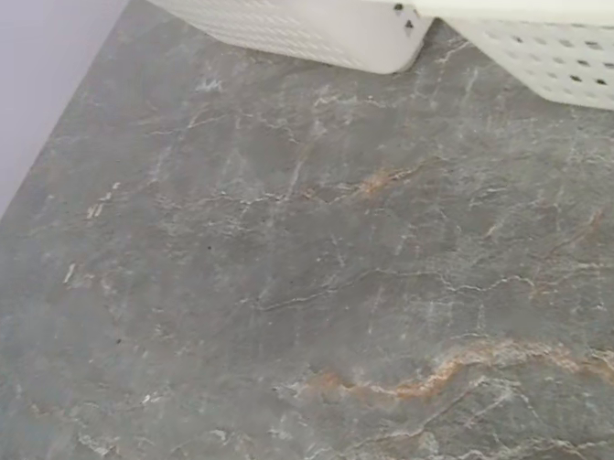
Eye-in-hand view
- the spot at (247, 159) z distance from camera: 415 mm
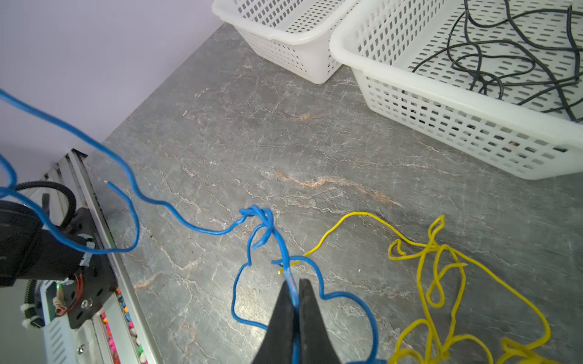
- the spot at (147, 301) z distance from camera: 273 mm
